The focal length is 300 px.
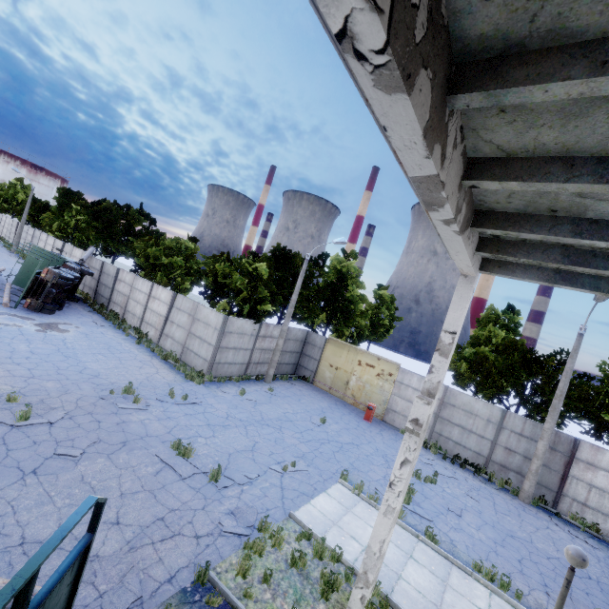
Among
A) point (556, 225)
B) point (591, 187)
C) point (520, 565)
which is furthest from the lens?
point (520, 565)

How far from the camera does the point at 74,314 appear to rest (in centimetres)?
2138

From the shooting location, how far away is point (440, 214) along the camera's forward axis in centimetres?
386

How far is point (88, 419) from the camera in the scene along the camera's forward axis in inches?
400

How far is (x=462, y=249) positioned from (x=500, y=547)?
11.6m

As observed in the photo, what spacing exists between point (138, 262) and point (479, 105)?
27.9m

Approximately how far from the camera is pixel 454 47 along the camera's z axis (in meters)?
2.47

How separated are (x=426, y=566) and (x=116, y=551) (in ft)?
26.0

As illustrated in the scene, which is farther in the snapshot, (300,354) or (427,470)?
(300,354)

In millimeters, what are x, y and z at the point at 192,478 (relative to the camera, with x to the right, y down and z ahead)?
(-3299, 5124, 8984)

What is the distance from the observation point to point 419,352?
253ft

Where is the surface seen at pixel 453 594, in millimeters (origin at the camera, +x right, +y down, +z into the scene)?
(3842, 7475, 7855)

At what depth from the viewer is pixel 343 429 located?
16.4 metres

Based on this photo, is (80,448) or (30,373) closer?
(80,448)

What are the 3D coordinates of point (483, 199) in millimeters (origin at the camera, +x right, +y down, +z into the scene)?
(2559, -1500, 4344)

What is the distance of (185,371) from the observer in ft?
55.8

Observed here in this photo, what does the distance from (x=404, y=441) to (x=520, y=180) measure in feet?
17.1

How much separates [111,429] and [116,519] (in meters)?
3.83

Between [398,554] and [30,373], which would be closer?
[398,554]

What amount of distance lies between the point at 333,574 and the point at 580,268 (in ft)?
25.5

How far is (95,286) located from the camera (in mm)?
27047

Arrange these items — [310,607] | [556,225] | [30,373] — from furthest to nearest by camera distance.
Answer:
[30,373]
[310,607]
[556,225]

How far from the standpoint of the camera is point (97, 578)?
5.60 meters
